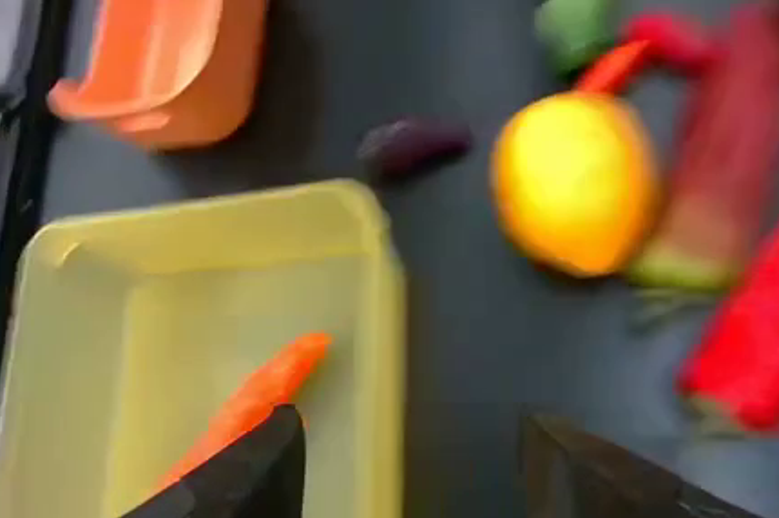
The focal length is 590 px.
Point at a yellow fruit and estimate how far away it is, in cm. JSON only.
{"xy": [573, 171], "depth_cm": 22.3}
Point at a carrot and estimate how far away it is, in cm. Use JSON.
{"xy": [270, 386], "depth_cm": 27.8}
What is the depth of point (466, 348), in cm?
27.4
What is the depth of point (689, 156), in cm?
23.3
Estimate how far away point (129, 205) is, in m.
0.364
